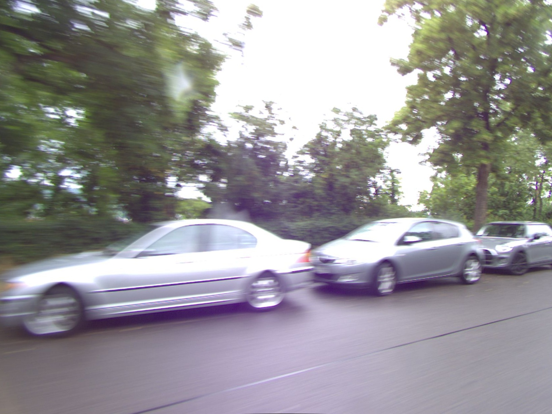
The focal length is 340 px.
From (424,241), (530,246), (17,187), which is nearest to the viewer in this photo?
(424,241)

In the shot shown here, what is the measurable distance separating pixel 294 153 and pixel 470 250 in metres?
10.5

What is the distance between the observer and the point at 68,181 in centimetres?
1434

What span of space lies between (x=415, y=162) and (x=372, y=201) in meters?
2.92

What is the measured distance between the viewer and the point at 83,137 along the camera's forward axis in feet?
32.5

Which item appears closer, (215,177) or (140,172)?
(140,172)

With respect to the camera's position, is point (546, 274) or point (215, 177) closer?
point (546, 274)

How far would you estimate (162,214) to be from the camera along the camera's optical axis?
11427 mm

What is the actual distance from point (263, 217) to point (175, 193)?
11.3 feet

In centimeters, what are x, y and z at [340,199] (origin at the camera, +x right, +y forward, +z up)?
(285, 1488, 33)

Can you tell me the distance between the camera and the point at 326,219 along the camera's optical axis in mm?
13929

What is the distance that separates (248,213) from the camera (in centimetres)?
1361

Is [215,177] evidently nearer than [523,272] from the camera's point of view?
No

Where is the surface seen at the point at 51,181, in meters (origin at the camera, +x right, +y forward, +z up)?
(-10.25, 15.84, 1.12)

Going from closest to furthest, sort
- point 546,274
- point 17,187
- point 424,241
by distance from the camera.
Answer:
1. point 424,241
2. point 546,274
3. point 17,187

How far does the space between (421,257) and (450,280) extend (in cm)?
146

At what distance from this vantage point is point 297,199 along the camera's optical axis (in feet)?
55.1

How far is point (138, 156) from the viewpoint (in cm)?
1040

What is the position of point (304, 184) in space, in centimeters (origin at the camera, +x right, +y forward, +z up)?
(137, 1635, 106)

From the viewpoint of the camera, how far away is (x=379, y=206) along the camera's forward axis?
18.0 meters

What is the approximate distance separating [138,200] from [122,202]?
66 cm

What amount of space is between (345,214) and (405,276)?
878cm

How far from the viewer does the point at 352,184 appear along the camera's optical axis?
45.3ft
